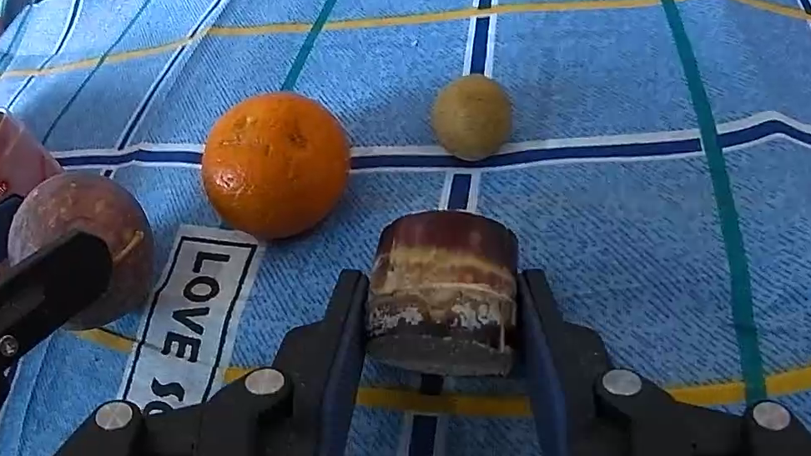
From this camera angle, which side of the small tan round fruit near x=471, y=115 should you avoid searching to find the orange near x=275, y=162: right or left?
right
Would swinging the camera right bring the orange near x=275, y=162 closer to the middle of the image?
no
